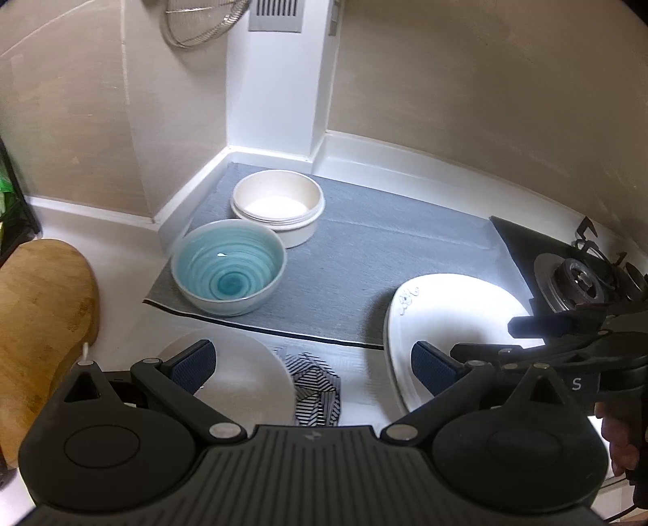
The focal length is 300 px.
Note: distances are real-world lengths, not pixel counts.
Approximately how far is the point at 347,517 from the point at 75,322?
1.155 ft

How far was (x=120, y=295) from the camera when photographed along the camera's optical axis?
308mm

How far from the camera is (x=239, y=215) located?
0.359 m

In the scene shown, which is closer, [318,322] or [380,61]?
[318,322]

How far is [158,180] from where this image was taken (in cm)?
31.0

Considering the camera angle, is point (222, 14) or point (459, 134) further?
point (459, 134)

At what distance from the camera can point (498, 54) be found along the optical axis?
1.262 ft

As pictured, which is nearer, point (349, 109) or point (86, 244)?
point (86, 244)

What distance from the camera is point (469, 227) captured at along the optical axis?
0.478 m

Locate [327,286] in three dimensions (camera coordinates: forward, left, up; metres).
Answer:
(0.357, -0.007, -0.019)

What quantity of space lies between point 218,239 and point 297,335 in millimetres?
146

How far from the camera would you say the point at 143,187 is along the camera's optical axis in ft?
0.932

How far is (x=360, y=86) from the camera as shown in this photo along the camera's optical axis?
49.3cm

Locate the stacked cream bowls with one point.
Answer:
(280, 206)

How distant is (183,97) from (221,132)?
5.22 inches

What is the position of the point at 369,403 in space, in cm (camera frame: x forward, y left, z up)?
(26.7, -4.4, -12.3)

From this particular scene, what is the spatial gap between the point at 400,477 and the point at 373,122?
595 millimetres

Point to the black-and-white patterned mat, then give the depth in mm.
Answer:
[316, 384], 275 mm

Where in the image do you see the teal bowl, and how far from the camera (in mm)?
(229, 271), 348 mm

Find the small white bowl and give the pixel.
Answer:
[243, 376]

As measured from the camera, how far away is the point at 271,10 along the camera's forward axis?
300 mm
